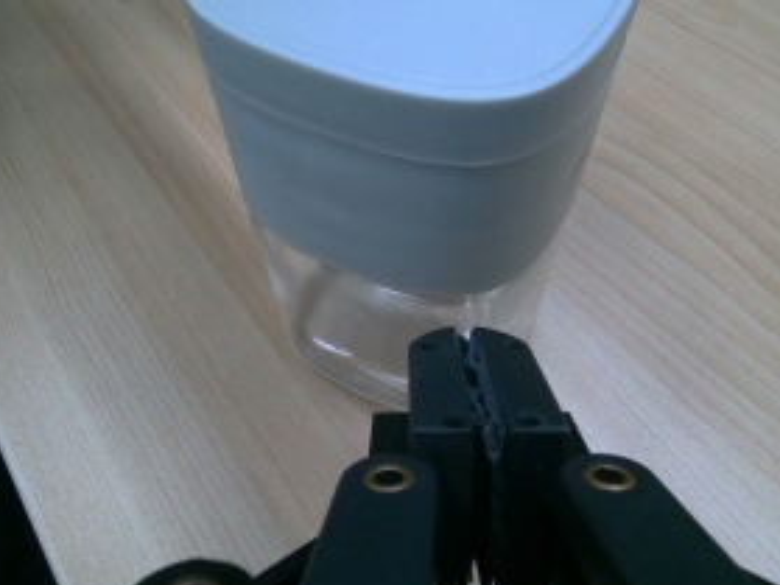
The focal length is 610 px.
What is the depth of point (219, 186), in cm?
23.4
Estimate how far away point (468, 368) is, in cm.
10.3
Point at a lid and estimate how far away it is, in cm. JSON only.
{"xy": [440, 79], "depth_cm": 8.9}
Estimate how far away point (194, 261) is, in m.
0.214
